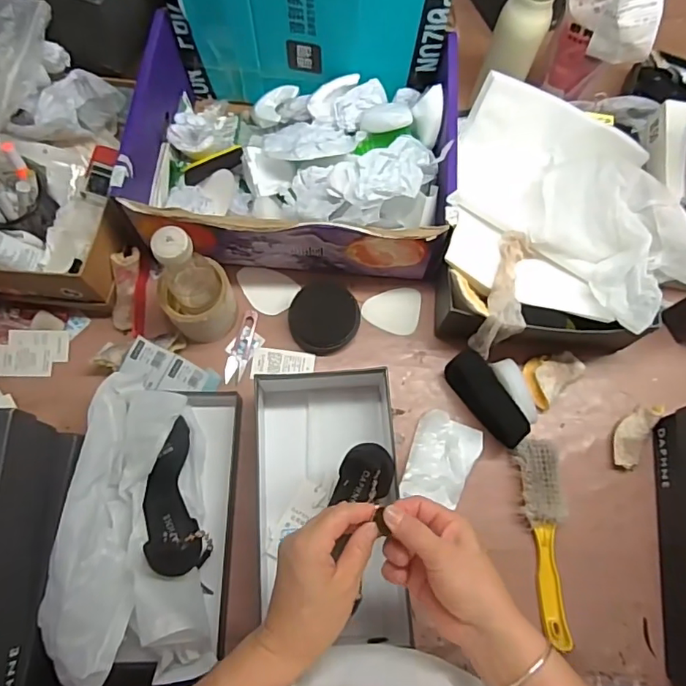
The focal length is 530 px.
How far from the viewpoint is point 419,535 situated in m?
0.413

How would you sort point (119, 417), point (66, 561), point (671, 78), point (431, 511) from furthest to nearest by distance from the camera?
point (671, 78) → point (119, 417) → point (66, 561) → point (431, 511)

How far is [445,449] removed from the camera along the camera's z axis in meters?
0.662

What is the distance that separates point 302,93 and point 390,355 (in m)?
0.401

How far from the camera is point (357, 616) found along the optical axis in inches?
23.17

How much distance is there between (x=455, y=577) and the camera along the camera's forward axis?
1.280 ft

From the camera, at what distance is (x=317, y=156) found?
689 mm

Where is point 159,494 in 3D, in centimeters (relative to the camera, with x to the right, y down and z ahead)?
(-21.3, 17.6, 61.3)

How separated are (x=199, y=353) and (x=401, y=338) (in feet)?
0.890

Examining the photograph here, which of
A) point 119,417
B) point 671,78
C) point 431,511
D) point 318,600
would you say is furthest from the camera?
point 671,78

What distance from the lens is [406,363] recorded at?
2.337 ft

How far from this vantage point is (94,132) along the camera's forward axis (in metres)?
0.734

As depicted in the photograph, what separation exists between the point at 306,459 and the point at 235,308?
22.5 centimetres

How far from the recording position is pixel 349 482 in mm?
590

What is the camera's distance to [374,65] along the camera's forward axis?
0.727m

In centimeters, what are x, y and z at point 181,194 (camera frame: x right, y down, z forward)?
(-21.8, -20.0, 71.5)

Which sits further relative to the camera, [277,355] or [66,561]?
[277,355]

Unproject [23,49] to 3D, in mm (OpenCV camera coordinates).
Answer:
(-377, -346, 624)

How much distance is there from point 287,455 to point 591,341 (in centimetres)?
43.5

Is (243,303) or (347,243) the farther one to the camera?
(243,303)

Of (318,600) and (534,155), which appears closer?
(318,600)

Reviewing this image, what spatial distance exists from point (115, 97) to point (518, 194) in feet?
1.849

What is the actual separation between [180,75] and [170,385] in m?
0.450
